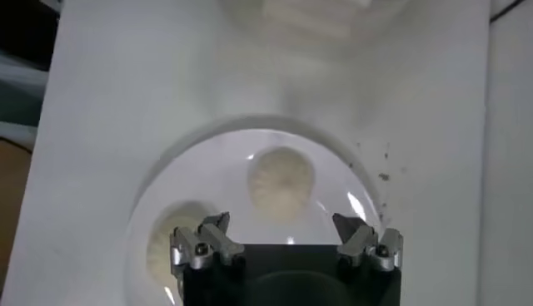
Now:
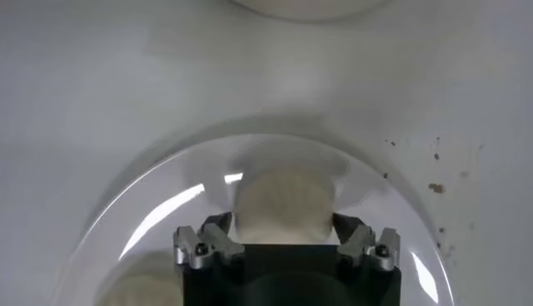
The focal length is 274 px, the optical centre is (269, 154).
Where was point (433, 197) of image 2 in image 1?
[381, 183]
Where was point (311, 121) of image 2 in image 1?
[302, 123]
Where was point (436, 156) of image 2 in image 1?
[386, 155]
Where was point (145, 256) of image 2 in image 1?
[183, 204]
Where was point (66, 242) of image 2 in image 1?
[127, 190]
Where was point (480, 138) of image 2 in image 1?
[417, 145]
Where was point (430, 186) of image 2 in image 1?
[379, 175]
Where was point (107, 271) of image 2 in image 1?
[157, 211]
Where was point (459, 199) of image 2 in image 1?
[399, 185]
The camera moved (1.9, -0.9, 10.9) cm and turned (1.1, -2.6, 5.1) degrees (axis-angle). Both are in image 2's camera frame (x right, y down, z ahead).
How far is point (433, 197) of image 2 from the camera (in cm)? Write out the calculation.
Same point in image 1: (381, 183)
Lens distortion: small
Without the rotation = (381, 183) rotated by (-1.1, 2.6, -5.1) degrees = (398, 178)
Disparity in x = 398 − 433 = -35 px
Pixels from centre = 398 − 269 = 129 px
Depth = (focal length × move right − pixels from centre × move ahead) ÷ disparity = (274 × 1.9 − 129 × 10.9) ÷ (-35) = (520.6 − 1406.1) ÷ (-35) = -885.5 ÷ (-35) = 25.3 cm
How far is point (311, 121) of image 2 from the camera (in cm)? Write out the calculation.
Same point in image 1: (302, 123)
Lens distortion: small
Without the rotation = (302, 123) rotated by (-1.1, 2.6, -5.1) degrees = (312, 125)
Disparity in y = 125 − 121 = 4 px, too small to triangulate
Depth by eye ≈ 25.5 cm
